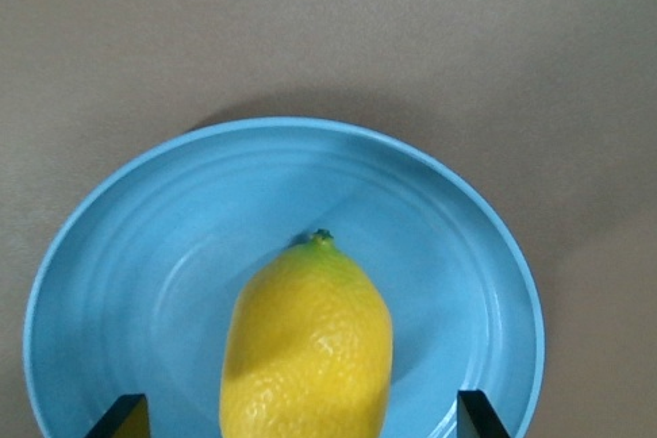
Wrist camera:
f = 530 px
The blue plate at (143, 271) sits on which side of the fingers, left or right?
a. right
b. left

b. left

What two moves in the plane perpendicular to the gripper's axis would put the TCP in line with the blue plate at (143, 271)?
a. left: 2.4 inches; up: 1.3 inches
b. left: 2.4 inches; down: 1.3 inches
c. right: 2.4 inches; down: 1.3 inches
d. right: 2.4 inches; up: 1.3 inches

a. left: 2.4 inches; up: 1.3 inches

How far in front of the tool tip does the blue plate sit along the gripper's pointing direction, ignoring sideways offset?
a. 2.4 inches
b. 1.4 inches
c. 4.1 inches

b. 1.4 inches

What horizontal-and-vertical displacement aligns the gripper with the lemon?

Right: 0.1 inches; up: 0.7 inches.

